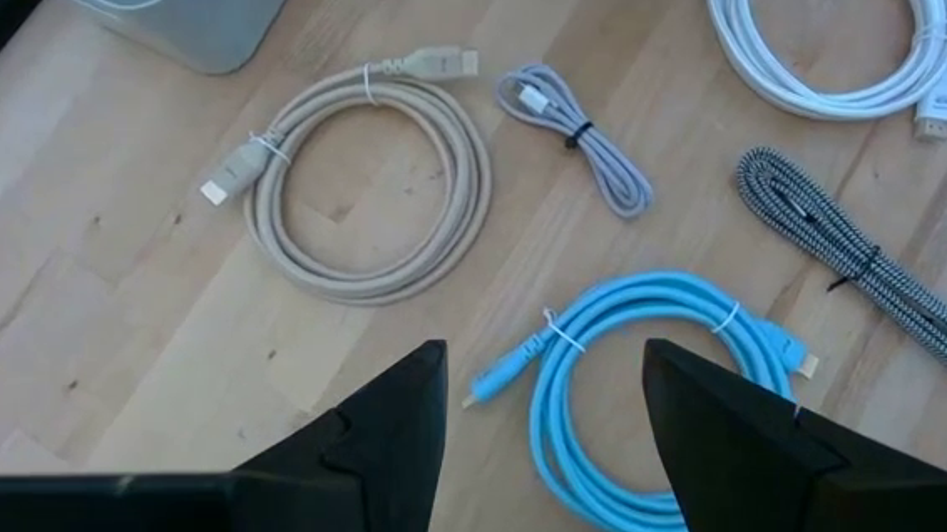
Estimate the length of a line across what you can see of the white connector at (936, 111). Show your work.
Physical size ≈ 3.5 cm
Edge pixels: (933, 139), (941, 80)
Apparent size = √((941 - 933)² + (139 - 80)²) = 60 px
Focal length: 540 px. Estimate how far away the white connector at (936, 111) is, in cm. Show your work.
Depth = focal length · physical size / apparent size = 540 · 3.5 / 60 = 31.5 cm
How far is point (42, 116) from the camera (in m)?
0.340
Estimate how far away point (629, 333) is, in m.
0.303
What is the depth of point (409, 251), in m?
0.315
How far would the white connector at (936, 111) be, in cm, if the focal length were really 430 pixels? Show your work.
Depth = focal length · physical size / apparent size = 430 · 3.5 / 60 = 25.1 cm
